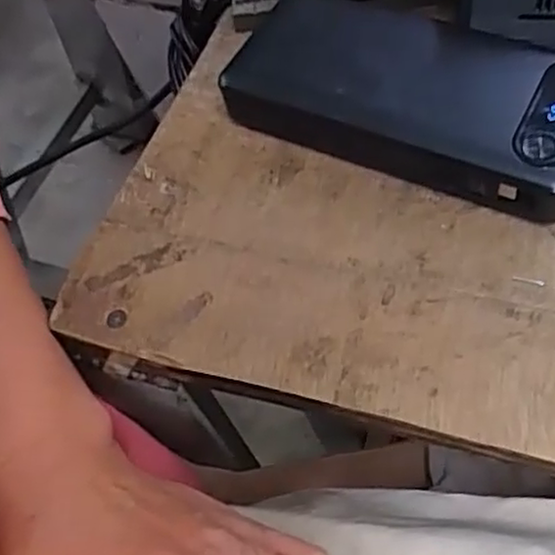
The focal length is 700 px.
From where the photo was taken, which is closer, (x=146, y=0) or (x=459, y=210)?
(x=459, y=210)

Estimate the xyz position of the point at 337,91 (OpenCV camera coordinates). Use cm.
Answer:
(2.5, -7.5, 28.1)

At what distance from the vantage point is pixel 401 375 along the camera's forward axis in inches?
9.53

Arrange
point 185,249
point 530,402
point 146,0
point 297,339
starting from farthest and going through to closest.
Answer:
point 146,0
point 185,249
point 297,339
point 530,402

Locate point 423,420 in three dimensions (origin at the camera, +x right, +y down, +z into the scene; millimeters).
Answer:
(50, 48, 232)

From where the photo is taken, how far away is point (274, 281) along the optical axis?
0.27m

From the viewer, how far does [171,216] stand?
0.30 meters

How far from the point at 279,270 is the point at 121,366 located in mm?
72

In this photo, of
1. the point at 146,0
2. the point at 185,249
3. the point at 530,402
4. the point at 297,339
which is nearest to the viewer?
the point at 530,402

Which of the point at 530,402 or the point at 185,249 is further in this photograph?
the point at 185,249

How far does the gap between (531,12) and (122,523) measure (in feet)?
0.81

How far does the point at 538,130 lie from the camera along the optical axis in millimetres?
254

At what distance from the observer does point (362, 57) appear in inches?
11.30

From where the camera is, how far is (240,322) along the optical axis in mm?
265

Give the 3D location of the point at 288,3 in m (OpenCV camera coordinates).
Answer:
(0.006, -0.130, 0.332)

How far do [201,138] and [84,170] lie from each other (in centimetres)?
109.5

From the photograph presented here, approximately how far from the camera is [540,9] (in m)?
0.28

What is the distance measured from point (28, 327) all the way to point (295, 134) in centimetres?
13.0

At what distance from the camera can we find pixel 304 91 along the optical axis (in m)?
0.29

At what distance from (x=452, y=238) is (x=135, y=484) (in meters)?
0.14

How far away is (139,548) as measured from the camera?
8.22 inches

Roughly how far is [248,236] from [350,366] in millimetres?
71
